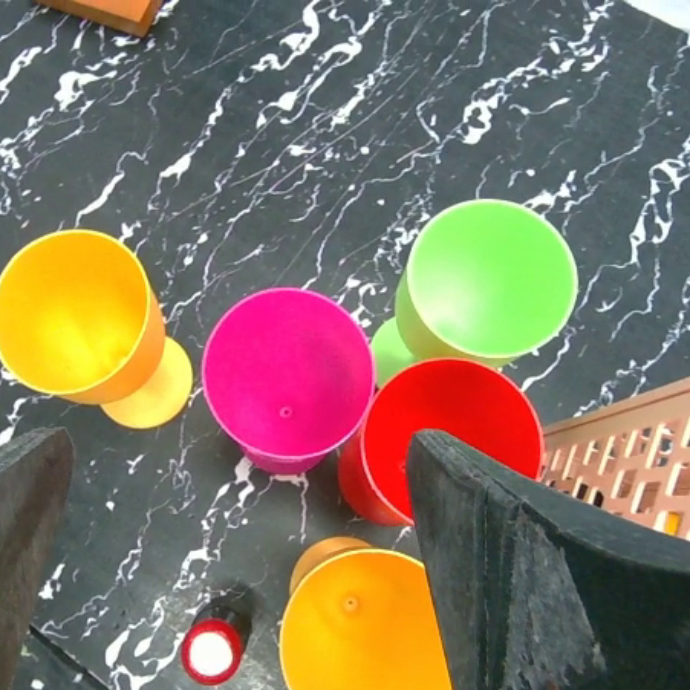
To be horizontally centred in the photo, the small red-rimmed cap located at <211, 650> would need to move right.
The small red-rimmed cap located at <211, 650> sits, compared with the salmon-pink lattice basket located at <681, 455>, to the left in the photo.
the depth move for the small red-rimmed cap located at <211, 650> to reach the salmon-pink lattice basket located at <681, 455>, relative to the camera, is closer
